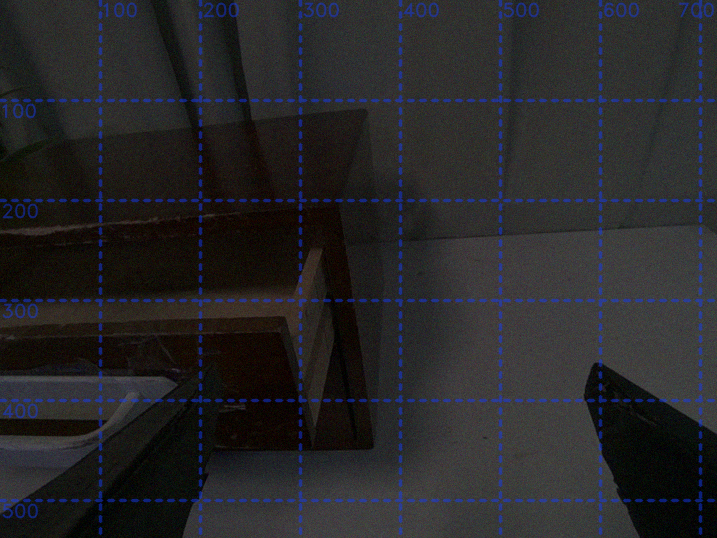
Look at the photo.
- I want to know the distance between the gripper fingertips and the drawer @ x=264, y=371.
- approximately 4.5 in
